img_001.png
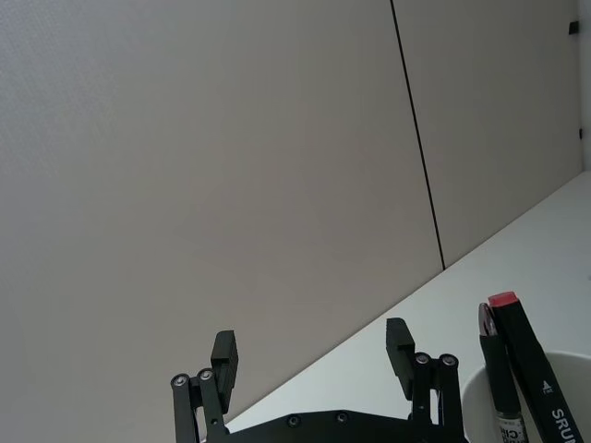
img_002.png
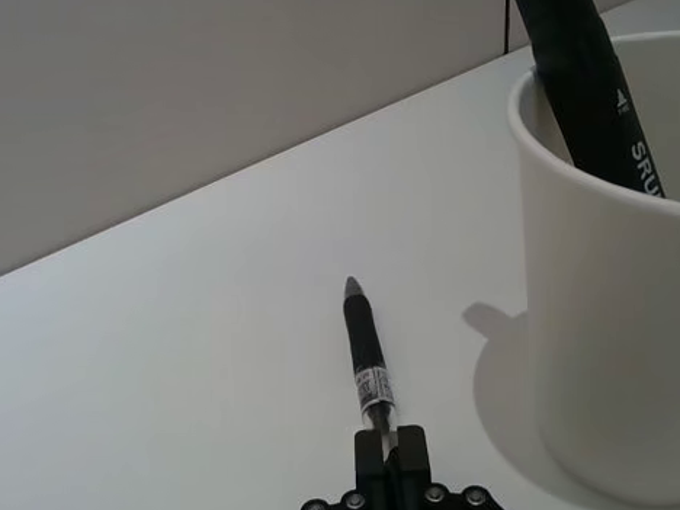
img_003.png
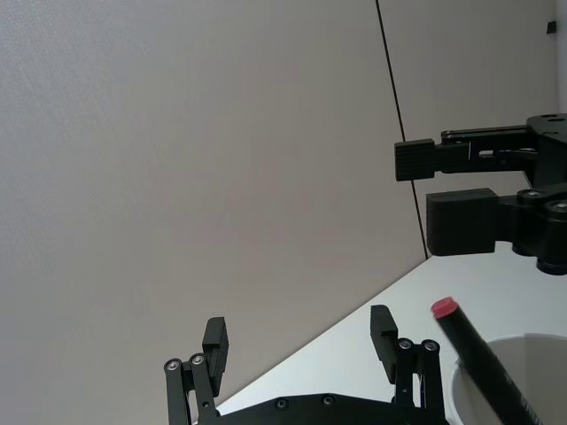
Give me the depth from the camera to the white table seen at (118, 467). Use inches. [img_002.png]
8.5in
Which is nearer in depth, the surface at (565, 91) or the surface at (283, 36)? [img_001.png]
the surface at (283, 36)
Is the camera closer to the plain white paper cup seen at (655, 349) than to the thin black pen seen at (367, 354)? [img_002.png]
yep
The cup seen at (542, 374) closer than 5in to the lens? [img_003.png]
nope
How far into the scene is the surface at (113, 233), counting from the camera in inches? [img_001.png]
11.9in
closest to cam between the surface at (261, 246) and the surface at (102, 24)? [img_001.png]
the surface at (102, 24)
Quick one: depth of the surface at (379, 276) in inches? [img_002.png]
10.9in
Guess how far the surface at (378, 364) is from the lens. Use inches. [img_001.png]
15.3in
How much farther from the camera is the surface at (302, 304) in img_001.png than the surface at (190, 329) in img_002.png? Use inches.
5.4in
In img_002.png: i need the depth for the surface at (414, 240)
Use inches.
11.6in
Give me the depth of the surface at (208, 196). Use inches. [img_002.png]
13.7in
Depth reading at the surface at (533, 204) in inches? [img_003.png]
3.9in
